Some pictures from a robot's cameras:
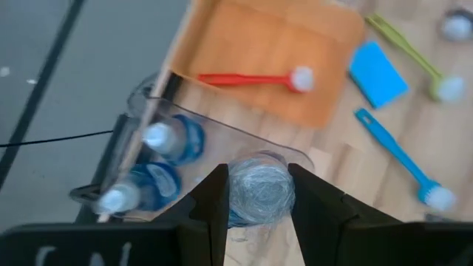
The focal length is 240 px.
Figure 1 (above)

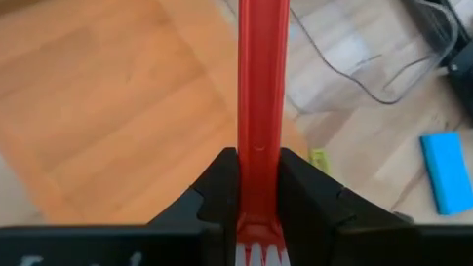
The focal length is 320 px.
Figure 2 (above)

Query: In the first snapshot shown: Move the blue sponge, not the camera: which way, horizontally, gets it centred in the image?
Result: left
